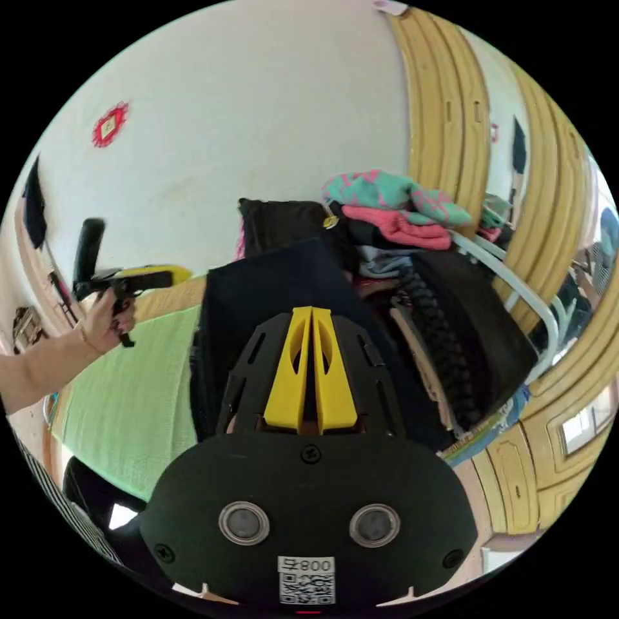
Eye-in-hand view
Question: Tell me the distance from the camera to the spot at pixel (442, 247). Use cm. A rough figure will do.
Answer: 39cm

Question: Is the spot at pixel (370, 204) farther from the camera than the spot at pixel (317, 149), or is it the other way around?
Answer: the spot at pixel (317, 149)

Question: Need the camera-distance difference: the spot at pixel (258, 245) minus the spot at pixel (345, 413). Use cm. A rough figure will do.
Answer: 27cm

